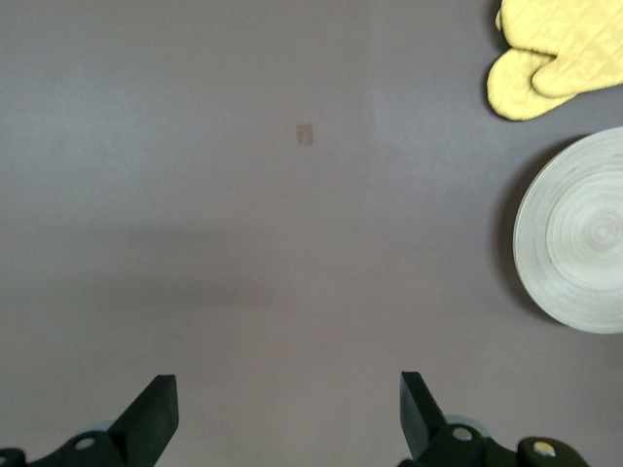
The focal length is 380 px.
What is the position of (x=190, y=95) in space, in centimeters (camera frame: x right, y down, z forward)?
(-18.0, -20.6, 54.5)

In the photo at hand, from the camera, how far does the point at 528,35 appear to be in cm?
50.5

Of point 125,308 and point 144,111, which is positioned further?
point 125,308

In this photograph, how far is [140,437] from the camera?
120 mm

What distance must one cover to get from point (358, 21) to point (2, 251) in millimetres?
640

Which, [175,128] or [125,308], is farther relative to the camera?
[125,308]

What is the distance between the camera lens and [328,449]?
0.629m

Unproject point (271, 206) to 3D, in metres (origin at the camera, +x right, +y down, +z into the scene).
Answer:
(-0.065, -0.046, 0.566)

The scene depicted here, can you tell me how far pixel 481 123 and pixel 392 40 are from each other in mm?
175

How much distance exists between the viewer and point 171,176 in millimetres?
562

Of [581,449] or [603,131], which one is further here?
[581,449]

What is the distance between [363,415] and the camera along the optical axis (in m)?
0.619

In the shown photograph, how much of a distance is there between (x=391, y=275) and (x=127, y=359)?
0.446m

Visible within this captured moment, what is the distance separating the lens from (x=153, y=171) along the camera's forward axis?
56.1cm

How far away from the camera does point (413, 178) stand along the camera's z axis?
0.561 meters

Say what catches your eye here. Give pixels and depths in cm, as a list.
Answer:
- yellow oven mitt (551, 49): 51.0 cm
- plate (579, 234): 55.8 cm

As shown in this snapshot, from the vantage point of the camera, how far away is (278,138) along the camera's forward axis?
1.812 ft

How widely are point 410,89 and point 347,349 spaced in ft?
1.332
